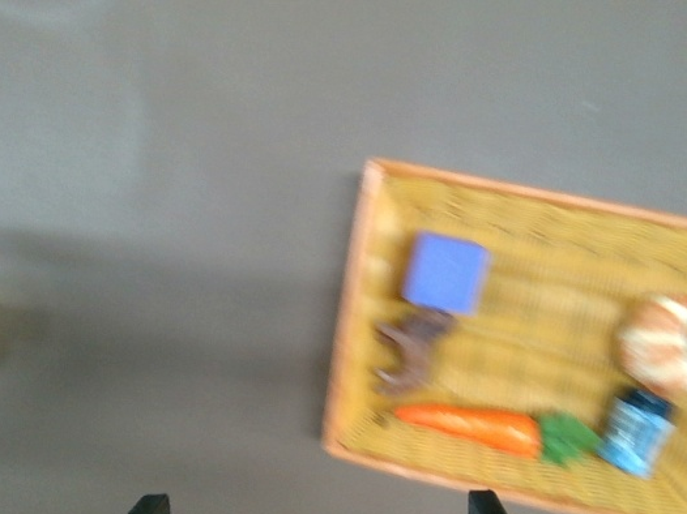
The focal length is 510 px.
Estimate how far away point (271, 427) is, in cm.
54.3
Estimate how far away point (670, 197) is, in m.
0.483
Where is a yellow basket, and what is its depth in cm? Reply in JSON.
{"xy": [575, 257], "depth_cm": 49.6}
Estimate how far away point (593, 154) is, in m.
0.484
